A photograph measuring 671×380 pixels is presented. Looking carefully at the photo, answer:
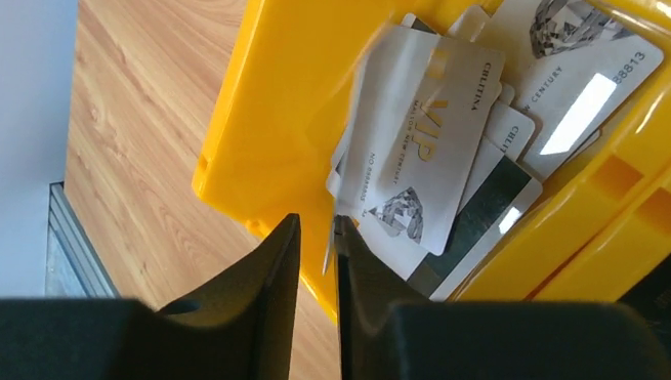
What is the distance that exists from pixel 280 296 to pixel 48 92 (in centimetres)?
55.7

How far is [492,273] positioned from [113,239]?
1.541 feet

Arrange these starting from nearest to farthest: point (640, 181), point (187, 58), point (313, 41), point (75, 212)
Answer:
point (640, 181)
point (313, 41)
point (187, 58)
point (75, 212)

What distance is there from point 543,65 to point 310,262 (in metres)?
0.130

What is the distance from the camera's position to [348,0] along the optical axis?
15.7 cm

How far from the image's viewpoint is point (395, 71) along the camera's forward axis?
187 mm

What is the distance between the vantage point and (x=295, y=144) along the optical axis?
0.649 feet

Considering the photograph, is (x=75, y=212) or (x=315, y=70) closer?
(x=315, y=70)

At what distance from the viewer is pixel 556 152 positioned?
15.2cm

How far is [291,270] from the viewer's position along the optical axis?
0.109 metres

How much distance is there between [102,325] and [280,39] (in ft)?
0.429

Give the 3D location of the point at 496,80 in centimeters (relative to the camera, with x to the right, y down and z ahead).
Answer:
(5.9, -4.0, 15.8)

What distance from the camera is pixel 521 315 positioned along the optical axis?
0.034m

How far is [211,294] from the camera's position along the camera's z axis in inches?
3.20

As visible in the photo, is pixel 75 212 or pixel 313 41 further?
pixel 75 212

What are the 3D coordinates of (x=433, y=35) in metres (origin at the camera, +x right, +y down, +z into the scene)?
(0.039, -0.061, 0.171)

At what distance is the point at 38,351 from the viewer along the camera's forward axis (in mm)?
32

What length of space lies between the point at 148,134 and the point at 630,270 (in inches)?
14.79

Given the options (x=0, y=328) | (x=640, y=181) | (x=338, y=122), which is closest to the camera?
(x=0, y=328)

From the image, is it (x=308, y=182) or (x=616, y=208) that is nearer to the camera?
(x=616, y=208)

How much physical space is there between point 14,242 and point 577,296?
744 mm

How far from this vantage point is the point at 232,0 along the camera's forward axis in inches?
10.63

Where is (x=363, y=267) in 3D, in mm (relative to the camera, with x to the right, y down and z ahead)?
(6, 17, 97)
